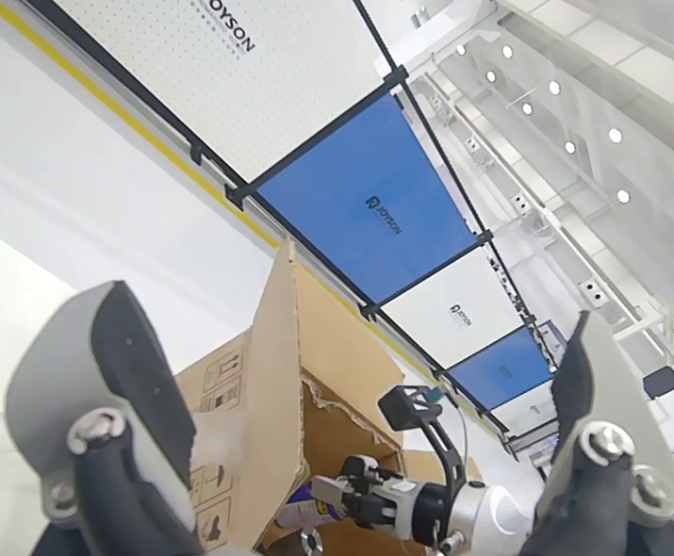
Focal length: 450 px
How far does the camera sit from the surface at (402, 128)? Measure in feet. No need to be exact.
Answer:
8ft.
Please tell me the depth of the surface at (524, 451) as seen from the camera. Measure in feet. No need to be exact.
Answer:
That's 17ft.
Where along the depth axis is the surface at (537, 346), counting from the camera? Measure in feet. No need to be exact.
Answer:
Maybe 14ft.
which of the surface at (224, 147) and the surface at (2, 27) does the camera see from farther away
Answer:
Probably the surface at (224, 147).
